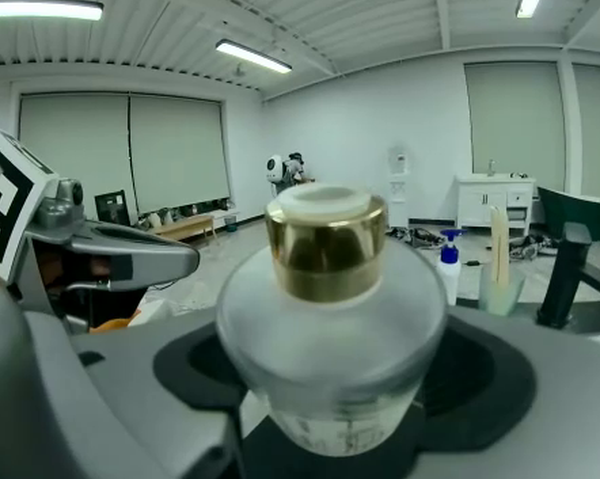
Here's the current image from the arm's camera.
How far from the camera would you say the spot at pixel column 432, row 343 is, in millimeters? I'd say 62 mm.
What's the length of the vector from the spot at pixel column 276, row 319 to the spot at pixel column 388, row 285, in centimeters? The distance is about 4.0 cm.
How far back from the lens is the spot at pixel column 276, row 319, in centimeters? About 7.1 cm.
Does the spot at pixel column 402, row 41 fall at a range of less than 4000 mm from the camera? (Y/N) Y
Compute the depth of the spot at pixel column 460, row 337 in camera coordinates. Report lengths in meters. Depth: 0.064 m.
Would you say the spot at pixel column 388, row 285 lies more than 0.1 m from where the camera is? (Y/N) N
